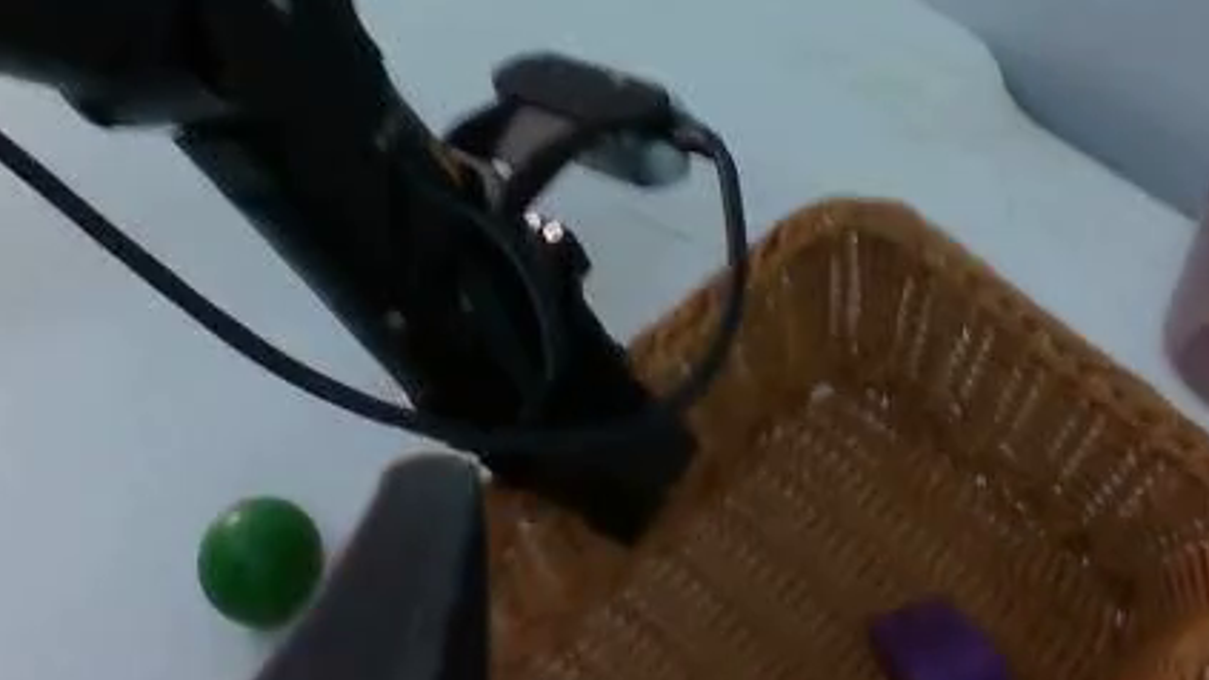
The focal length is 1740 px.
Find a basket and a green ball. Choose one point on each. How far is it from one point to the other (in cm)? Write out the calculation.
Basket: at (916, 438), depth ≈ 66.1 cm
Green ball: at (261, 547), depth ≈ 61.7 cm
Difference in the image plane ≈ 24.2 cm
Depth difference = 66.1 − 61.7 = 4.4 cm
Distance = √(difference in the image plane² + depth difference²) = √(24.2² + 4.4²) = 24.6 cm
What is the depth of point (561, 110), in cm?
54.8
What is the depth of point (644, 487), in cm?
55.6
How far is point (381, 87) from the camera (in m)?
0.489
